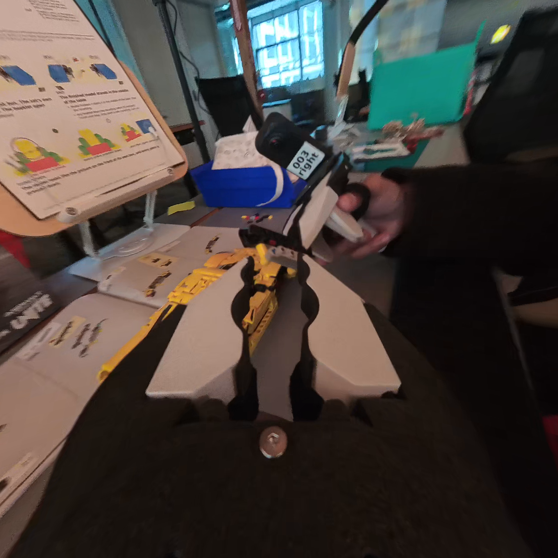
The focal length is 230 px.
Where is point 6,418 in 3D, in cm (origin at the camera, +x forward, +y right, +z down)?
(24.5, -28.6, 14.6)

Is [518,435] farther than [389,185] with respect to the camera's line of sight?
No

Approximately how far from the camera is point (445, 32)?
4.487m

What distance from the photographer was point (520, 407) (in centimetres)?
16.1

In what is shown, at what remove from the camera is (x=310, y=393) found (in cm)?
21.8

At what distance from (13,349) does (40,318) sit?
0.050 metres

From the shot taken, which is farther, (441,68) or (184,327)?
(441,68)

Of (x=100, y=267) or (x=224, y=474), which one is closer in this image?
(x=224, y=474)

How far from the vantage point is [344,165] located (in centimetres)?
22.0

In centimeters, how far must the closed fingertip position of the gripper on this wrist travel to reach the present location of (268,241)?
2.0

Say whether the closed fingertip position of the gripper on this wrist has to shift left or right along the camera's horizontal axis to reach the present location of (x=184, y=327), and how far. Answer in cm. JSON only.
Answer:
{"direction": "left", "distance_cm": 3.3}

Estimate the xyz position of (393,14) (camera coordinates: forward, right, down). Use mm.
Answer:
(4792, 2341, -5417)

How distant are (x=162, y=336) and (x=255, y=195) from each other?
1.814 ft

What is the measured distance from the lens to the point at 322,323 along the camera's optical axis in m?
0.085

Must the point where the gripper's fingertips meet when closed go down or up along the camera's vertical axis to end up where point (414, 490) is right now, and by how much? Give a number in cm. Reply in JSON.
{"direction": "down", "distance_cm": 5.3}

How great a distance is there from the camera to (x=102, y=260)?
0.501 metres

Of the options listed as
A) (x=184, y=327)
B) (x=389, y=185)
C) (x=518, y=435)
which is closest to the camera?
(x=184, y=327)

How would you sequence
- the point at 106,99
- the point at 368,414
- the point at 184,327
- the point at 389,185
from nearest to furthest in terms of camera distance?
the point at 368,414, the point at 184,327, the point at 389,185, the point at 106,99

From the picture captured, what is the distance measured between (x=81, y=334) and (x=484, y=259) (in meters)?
0.520

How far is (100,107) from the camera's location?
40.6 cm

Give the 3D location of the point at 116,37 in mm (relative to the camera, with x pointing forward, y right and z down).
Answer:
(3341, -2312, -3453)

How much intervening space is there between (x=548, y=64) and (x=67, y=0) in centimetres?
137.3

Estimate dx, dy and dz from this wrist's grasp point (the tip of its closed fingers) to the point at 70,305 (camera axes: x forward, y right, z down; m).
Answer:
(0.211, -0.324, 0.055)

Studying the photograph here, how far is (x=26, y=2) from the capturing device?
1.167 ft

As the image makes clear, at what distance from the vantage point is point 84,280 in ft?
1.495

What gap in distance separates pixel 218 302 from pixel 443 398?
0.257 feet

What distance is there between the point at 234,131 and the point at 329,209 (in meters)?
1.462
